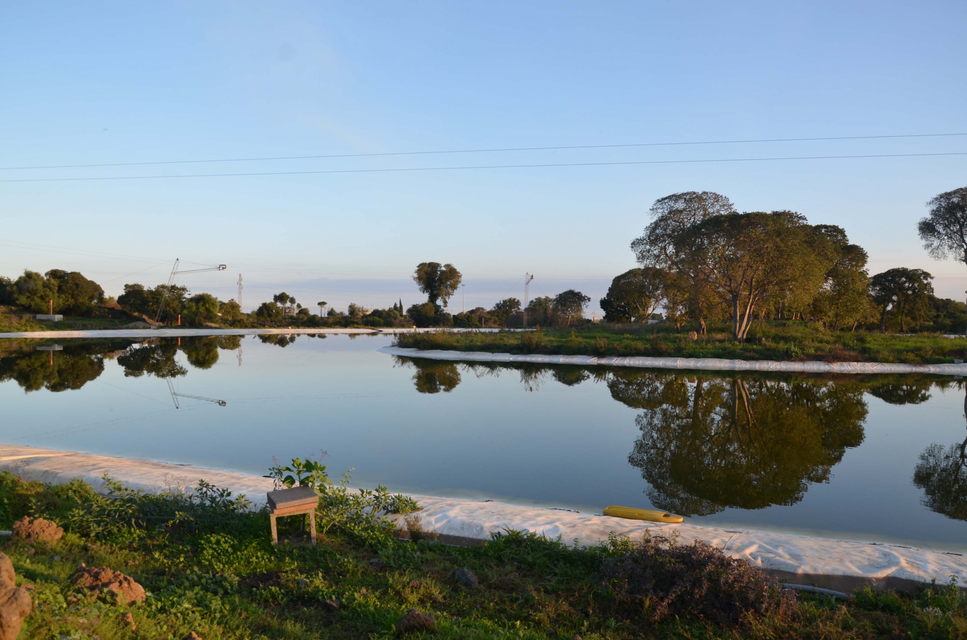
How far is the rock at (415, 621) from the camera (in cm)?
330.3
